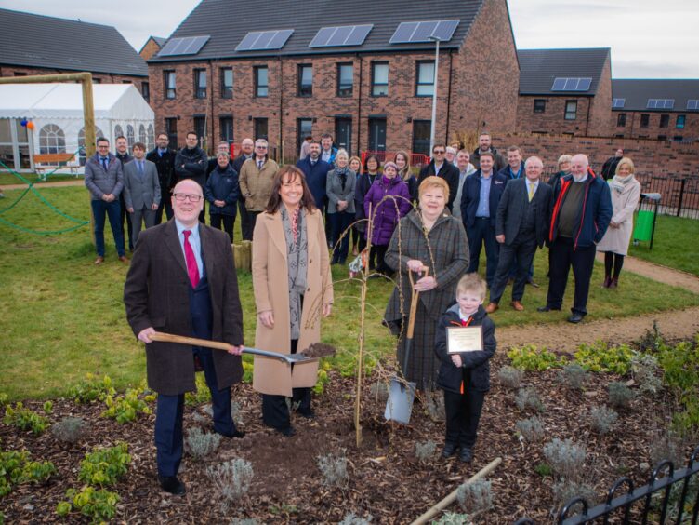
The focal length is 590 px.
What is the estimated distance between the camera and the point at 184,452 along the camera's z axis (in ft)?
15.1

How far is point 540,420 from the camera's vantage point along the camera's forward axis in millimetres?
5273

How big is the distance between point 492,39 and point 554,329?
90.8 feet

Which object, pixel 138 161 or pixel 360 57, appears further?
pixel 360 57

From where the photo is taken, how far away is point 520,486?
4.32 metres

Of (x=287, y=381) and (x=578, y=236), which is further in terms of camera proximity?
(x=578, y=236)

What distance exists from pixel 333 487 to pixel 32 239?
36.8ft

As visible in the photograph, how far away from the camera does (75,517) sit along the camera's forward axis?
3.83 meters

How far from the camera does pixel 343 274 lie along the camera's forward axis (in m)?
9.99

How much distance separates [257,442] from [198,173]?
727cm

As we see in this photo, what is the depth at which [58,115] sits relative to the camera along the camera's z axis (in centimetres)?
2486

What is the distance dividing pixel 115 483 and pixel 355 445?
1.83 meters

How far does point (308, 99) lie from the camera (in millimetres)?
32729

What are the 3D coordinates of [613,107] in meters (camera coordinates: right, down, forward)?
(27.28, -15.98, 61.50)

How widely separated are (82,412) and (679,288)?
955 centimetres

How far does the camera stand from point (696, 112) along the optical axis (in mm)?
58911

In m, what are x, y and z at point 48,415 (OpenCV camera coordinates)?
(-2.68, 1.36, 5.16)

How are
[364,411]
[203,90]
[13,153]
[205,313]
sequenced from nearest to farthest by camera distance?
[205,313], [364,411], [13,153], [203,90]

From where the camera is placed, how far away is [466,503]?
154 inches

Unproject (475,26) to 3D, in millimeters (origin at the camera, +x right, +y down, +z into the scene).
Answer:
(6280, -11765, 29536)

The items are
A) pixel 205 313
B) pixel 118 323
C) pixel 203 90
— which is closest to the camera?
pixel 205 313

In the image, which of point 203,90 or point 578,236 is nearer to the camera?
point 578,236

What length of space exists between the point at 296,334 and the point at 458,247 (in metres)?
1.57
